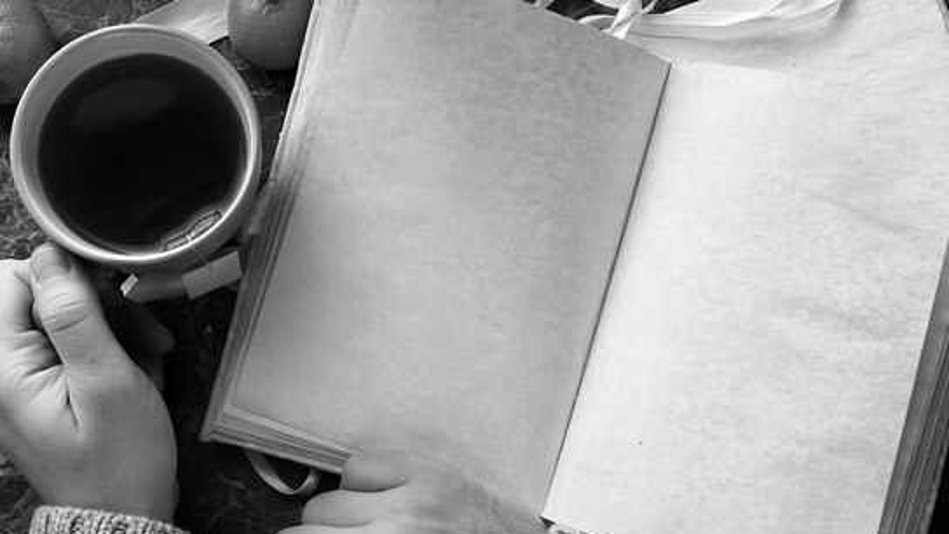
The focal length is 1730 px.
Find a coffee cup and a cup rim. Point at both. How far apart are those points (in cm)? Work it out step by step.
Coffee cup: pixel (136, 149), depth ≈ 68.6 cm
Cup rim: pixel (44, 102), depth ≈ 65.6 cm
Gap across the image ≈ 3.3 cm
Depth gap = 68.6 − 65.6 = 3.0 cm
Total distance = √(gap across the image² + depth gap²) = √(3.3² + 3.0²) = 4.5 cm
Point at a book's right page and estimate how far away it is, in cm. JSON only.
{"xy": [764, 332], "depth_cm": 67.0}
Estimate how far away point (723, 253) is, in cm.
67.4
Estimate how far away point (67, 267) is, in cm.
66.1
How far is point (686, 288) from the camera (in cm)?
67.7
